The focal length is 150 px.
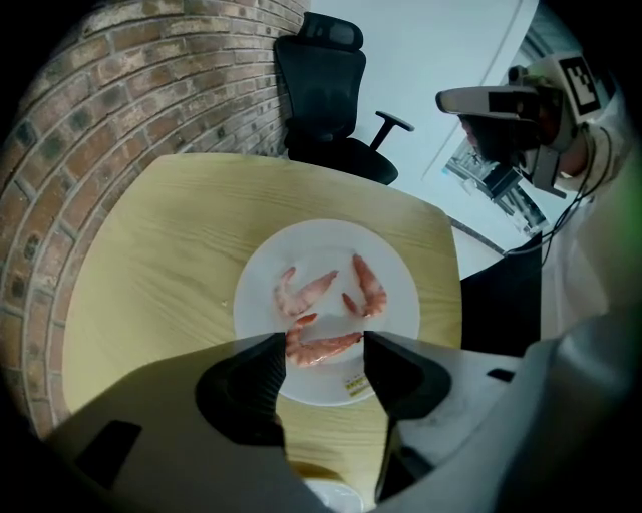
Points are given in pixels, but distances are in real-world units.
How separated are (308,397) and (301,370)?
0.068 feet

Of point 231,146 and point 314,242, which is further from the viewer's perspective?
point 231,146

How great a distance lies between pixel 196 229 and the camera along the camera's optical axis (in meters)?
0.139

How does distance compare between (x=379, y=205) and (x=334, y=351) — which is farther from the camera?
(x=379, y=205)

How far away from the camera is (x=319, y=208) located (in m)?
0.165

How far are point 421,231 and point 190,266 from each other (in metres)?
0.265

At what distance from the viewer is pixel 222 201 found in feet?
0.517

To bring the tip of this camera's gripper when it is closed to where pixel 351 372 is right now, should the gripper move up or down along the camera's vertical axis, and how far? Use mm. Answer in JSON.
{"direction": "down", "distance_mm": 36}

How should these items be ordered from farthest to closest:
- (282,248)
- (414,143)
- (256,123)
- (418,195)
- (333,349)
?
1. (418,195)
2. (414,143)
3. (256,123)
4. (282,248)
5. (333,349)

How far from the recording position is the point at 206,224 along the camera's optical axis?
0.143 m

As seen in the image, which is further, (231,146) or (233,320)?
(231,146)

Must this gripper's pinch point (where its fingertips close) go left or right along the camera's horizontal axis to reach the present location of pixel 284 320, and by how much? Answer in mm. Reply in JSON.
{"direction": "left", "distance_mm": 38}

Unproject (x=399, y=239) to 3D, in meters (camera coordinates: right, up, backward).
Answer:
(0.087, 0.020, -0.160)

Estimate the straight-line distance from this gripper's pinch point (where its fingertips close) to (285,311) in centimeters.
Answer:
4.0

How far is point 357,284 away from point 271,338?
0.081m

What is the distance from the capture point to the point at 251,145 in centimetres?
55.3

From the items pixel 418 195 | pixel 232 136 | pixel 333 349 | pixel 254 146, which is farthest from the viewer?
pixel 418 195

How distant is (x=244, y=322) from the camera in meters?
0.102

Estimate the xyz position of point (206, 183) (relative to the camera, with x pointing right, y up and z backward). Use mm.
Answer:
(-165, 105, -169)

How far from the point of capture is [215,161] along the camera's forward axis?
19.1 cm

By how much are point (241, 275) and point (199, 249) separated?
59 millimetres

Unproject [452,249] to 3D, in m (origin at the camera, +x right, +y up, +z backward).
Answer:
(0.174, 0.011, -0.166)

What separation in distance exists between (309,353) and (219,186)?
0.220 metres

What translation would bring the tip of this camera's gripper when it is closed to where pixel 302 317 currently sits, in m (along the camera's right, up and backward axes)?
(-0.024, 0.006, -0.004)

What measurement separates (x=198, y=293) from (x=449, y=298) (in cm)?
25.8

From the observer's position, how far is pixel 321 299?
12.2 cm

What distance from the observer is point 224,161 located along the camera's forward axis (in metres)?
0.192
